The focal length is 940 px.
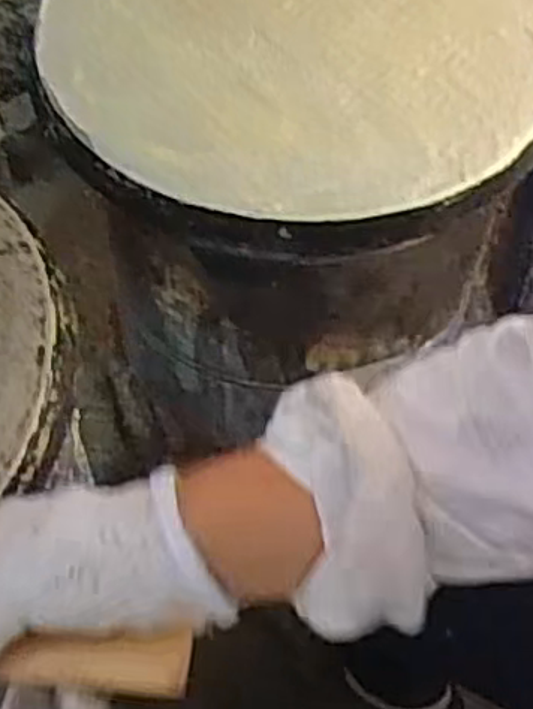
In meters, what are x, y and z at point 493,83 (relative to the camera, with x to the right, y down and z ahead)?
(0.163, -0.196, 0.669)

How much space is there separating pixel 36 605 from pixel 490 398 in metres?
0.20

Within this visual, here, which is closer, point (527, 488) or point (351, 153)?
point (527, 488)

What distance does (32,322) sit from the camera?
0.55 meters

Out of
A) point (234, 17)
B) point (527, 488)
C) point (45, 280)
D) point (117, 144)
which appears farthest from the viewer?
point (234, 17)

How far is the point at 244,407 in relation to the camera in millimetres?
864

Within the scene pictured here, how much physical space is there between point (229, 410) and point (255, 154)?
12.38 inches

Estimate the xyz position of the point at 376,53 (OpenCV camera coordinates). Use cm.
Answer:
(7.9, -21.8, 66.9)

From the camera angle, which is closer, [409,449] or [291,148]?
[409,449]

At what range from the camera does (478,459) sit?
37.1 cm

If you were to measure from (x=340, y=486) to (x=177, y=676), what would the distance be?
0.11 metres

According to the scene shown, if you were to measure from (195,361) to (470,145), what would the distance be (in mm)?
327

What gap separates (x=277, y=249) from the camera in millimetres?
616

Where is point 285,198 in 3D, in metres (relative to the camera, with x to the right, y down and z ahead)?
(0.012, -0.102, 0.604)

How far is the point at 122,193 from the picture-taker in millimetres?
625

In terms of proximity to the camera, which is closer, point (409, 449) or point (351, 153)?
point (409, 449)

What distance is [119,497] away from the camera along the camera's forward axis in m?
0.41

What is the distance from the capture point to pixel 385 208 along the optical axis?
0.60 meters

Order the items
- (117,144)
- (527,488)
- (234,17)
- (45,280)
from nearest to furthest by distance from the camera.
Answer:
1. (527,488)
2. (45,280)
3. (117,144)
4. (234,17)

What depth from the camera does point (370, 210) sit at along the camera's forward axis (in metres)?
0.60

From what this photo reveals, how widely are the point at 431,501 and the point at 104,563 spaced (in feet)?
0.44

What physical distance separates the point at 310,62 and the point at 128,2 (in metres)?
0.16

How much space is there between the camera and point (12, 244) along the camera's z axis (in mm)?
582
